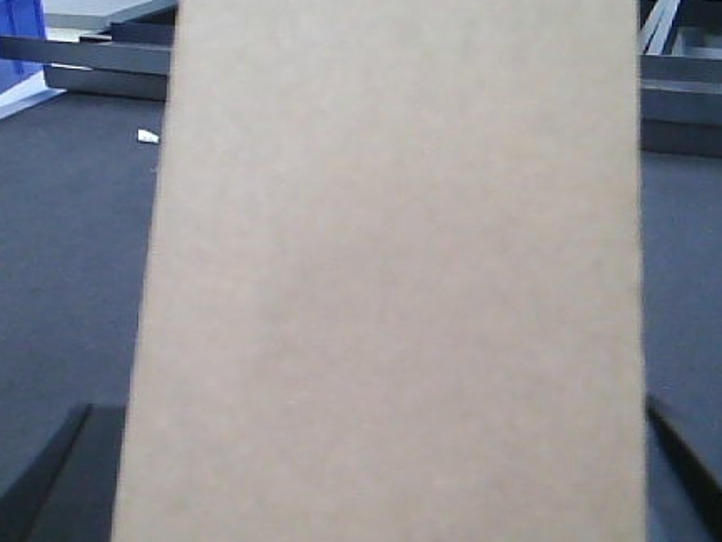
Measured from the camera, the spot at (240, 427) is 0.082 m away.
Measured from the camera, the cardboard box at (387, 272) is 0.082 m away.
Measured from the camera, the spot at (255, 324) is 0.082 m away.
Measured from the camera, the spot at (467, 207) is 0.082 m away.
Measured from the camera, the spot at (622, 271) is 0.083 m away.
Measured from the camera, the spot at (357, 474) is 0.081 m away.
